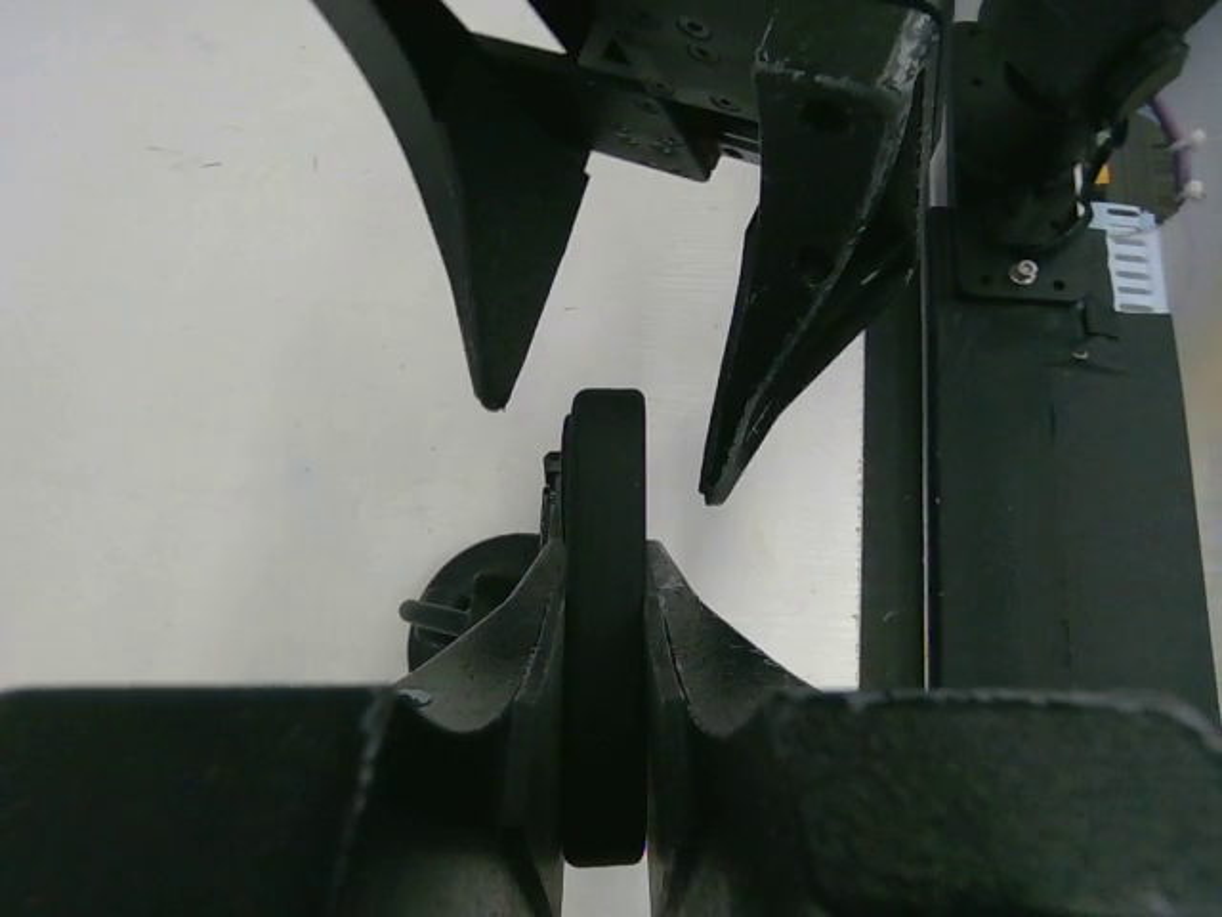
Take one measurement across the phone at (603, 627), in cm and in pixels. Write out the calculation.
Physical size ≈ 7.6 cm
Edge pixels: (603, 388), (603, 864)
Size in pixels = 864 − 388 = 476 px
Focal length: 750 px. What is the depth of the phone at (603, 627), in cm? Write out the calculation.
Depth = focal length × physical size ÷ size in pixels = 750 × 7.6 ÷ 476 = 12.0 cm
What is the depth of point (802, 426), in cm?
40.6
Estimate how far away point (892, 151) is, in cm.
11.9
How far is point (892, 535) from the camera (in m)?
0.388
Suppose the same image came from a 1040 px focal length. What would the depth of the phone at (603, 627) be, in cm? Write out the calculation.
Depth = focal length × physical size ÷ size in pixels = 1040 × 7.6 ÷ 476 = 16.6 cm
